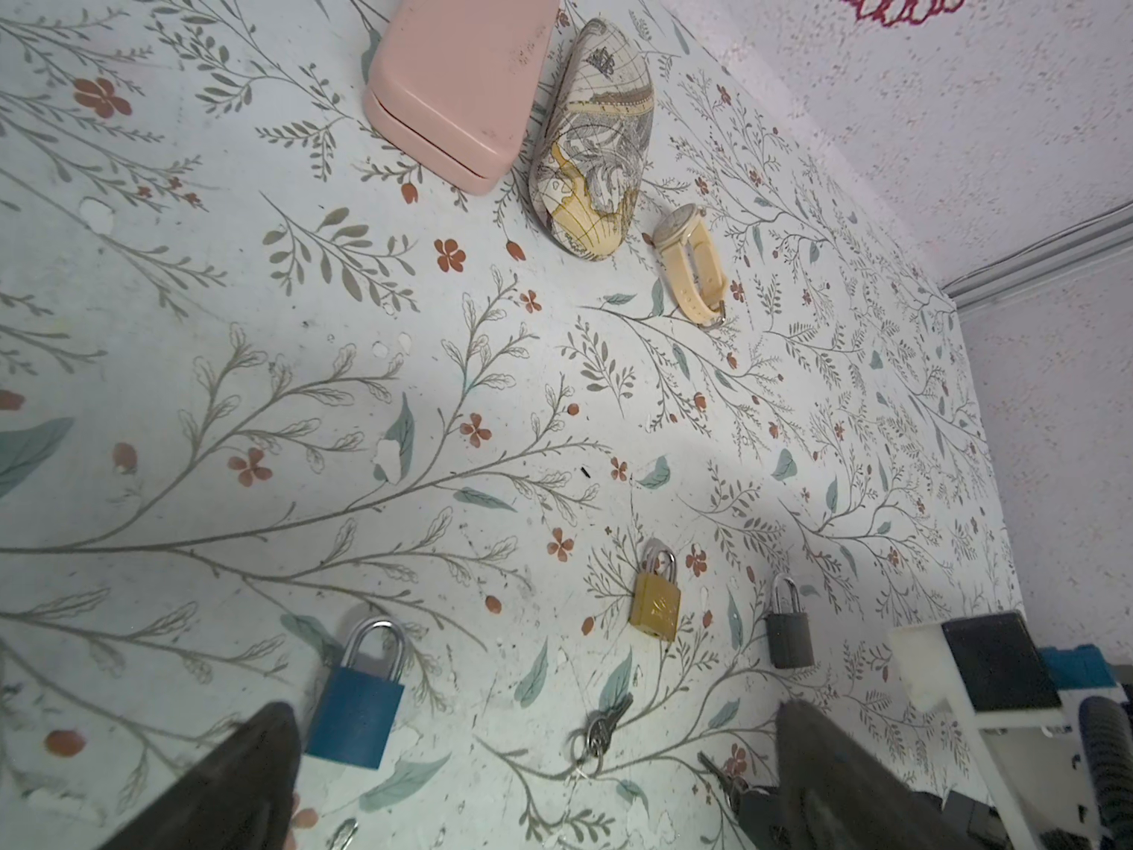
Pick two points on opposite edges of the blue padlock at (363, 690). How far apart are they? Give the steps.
Real span ≈ 2.4 cm
Edges: (329, 679), (399, 702)
Span in pixels = √((399 - 329)² + (702 - 679)²) = 74 px
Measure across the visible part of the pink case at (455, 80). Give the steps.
Real span ≈ 7.4 cm
Edges: (373, 59), (533, 101)
Span in pixels = √((533 - 373)² + (101 - 59)²) = 165 px
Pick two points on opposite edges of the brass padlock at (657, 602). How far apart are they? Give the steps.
Real span ≈ 4.7 cm
Edges: (651, 635), (667, 548)
Span in pixels = √((667 - 651)² + (635 - 548)²) = 88 px
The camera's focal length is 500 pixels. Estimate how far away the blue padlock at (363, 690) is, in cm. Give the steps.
Distance from the camera = focal length · real span / span in pixels = 500 · 2.4 / 74 = 16.2 cm
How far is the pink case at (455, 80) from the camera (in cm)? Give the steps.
Distance from the camera = focal length · real span / span in pixels = 500 · 7.4 / 165 = 22.4 cm
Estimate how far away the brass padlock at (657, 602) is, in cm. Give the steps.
Distance from the camera = focal length · real span / span in pixels = 500 · 4.7 / 88 = 26.7 cm
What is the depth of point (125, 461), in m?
0.15
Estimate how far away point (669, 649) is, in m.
0.25
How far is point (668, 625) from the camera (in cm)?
24.2
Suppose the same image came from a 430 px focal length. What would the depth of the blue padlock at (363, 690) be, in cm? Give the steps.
Distance from the camera = focal length · real span / span in pixels = 430 · 2.4 / 74 = 13.9 cm
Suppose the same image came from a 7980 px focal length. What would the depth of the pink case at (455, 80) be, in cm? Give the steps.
Distance from the camera = focal length · real span / span in pixels = 7980 · 7.4 / 165 = 357.9 cm
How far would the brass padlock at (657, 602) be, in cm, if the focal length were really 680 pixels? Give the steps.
Distance from the camera = focal length · real span / span in pixels = 680 · 4.7 / 88 = 36.3 cm
